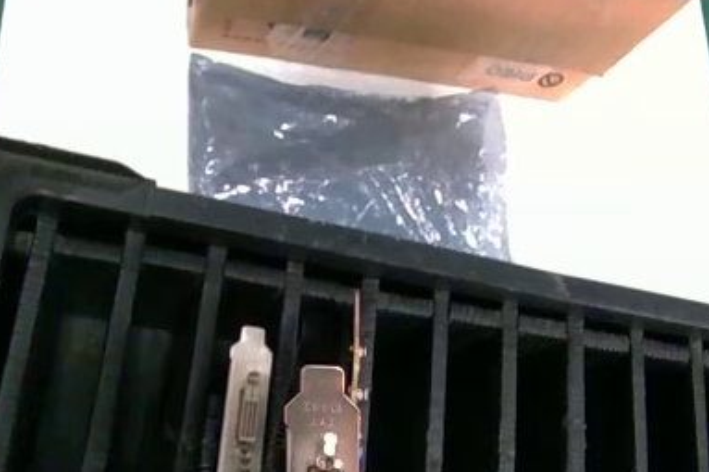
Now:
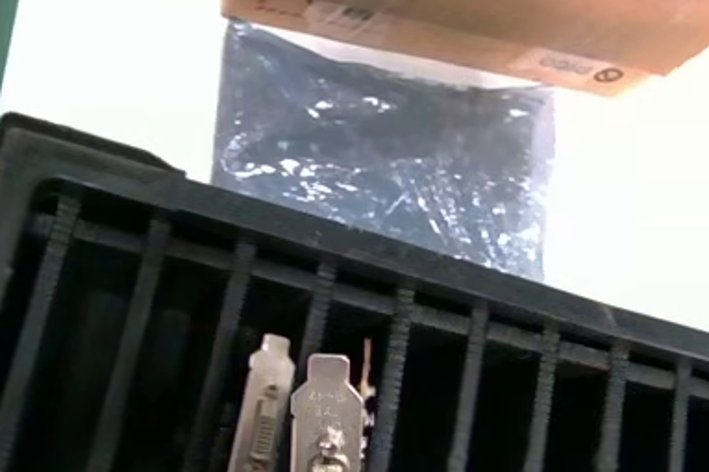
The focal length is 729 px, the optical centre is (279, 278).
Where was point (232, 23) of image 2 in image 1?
[195, 59]
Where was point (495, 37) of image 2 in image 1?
[442, 51]
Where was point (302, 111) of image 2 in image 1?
[268, 134]
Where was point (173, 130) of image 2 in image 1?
[148, 159]
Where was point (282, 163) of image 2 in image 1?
[256, 182]
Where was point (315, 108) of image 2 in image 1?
[280, 130]
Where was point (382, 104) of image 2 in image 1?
[341, 121]
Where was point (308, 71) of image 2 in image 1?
[270, 96]
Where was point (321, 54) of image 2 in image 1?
[281, 80]
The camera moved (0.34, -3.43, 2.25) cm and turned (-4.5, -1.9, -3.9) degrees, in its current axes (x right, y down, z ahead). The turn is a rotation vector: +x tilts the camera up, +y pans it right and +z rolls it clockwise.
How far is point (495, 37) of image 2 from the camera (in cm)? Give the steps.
In image 1: (442, 51)
Lens distortion: small
With the camera's turn undone = (442, 51) rotated by (4.5, 1.9, 3.9) degrees = (490, -3)
Shift in y = -3 - 37 = -40 px
Pixels from centre = -3 - 278 = -281 px
Depth = (focal length * move down - pixels from centre * move ahead) / shift = (729 * (-3.43) - (-281) * 2.25) / (-40) = (-2500.47 - (-632.25)) / (-40) = -1868.22 / (-40) = 46.7 cm
